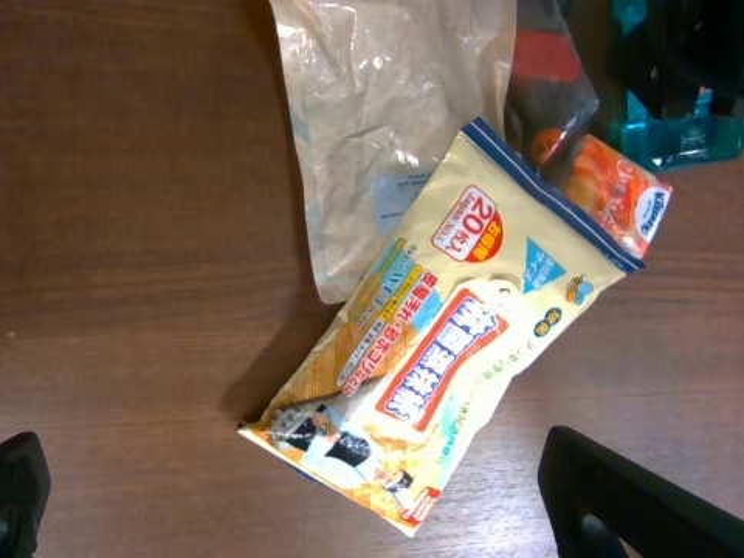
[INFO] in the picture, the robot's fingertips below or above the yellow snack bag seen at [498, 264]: below
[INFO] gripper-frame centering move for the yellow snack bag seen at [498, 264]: 4.3 inches to the right, 1.6 inches down
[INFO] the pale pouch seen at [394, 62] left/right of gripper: right
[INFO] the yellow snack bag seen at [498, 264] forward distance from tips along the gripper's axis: 7.1 inches
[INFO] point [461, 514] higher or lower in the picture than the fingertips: lower
